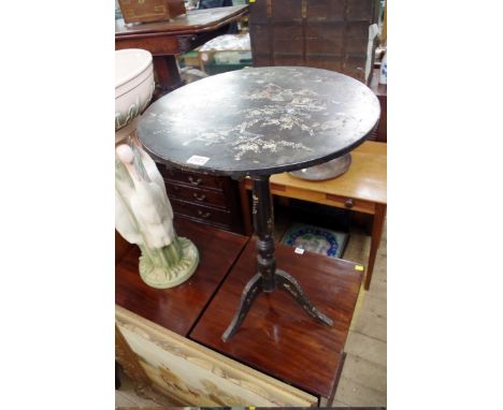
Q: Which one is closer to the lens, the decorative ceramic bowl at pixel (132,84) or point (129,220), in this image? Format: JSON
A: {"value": "decorative ceramic bowl at pixel (132,84)"}
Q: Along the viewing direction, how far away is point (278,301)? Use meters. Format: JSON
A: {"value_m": 1.30}
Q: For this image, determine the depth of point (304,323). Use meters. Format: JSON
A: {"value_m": 1.23}
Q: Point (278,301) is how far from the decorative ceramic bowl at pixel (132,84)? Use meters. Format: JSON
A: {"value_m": 0.80}
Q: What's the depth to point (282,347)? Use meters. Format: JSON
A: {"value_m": 1.17}
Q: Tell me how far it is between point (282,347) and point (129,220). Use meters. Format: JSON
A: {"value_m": 0.61}
